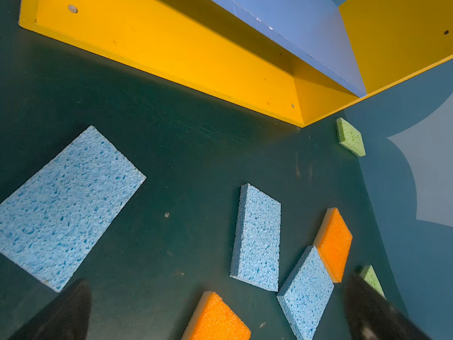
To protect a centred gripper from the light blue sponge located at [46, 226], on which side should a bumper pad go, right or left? Left
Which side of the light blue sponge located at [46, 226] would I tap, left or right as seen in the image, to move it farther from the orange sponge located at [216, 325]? Right
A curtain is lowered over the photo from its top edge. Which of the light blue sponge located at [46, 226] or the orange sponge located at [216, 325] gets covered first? The light blue sponge
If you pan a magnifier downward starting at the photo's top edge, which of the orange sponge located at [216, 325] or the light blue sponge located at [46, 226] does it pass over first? The light blue sponge
